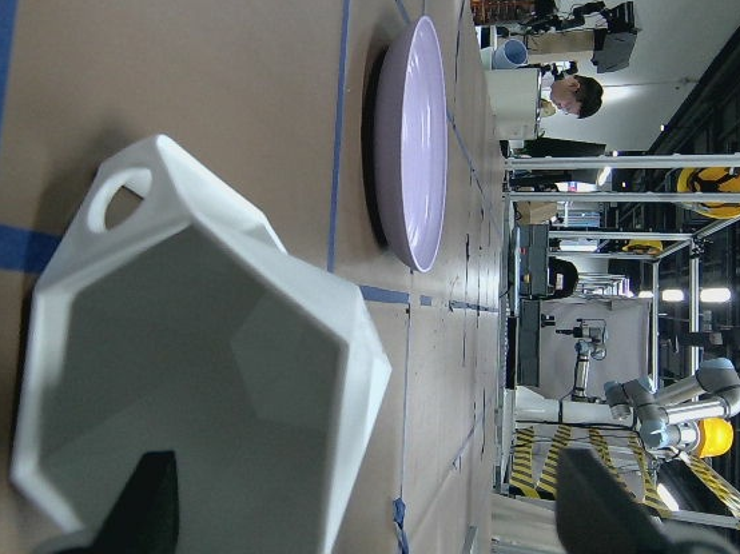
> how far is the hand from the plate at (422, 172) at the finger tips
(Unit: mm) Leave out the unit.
429
